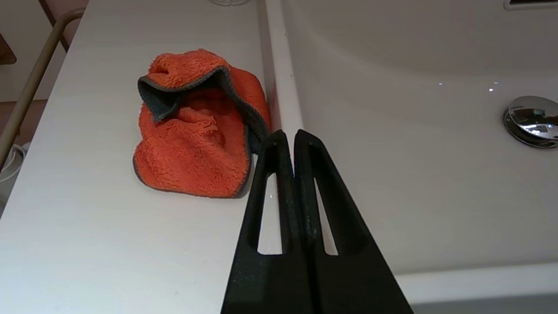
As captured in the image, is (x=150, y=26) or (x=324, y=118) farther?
(x=150, y=26)

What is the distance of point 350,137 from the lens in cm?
38.5

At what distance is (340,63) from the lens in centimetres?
43.9

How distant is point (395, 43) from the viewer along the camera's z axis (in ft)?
1.446

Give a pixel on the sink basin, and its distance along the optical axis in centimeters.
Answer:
(433, 177), 37.5 centimeters

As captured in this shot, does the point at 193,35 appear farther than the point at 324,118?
Yes

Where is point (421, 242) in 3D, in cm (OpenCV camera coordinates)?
(12.3, 7.4, 32.7)

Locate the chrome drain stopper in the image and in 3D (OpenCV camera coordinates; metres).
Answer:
(539,119), at (0.287, -0.041, 0.424)

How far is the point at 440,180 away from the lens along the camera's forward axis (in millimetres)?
374

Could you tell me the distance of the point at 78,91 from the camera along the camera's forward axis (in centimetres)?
35.5

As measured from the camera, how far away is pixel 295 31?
1.312 ft

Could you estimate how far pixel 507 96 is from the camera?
1.515ft

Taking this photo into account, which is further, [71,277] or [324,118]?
[324,118]

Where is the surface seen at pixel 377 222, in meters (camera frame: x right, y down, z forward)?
(0.087, 0.058, 0.335)

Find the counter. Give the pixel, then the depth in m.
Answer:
(93, 222), 0.269 m

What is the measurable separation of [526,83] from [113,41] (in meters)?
0.499

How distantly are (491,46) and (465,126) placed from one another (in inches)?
4.28

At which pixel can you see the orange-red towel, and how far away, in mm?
(195,132), 277 mm

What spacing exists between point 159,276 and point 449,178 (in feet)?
0.944

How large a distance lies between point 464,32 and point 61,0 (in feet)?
1.781

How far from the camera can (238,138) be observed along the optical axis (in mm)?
301
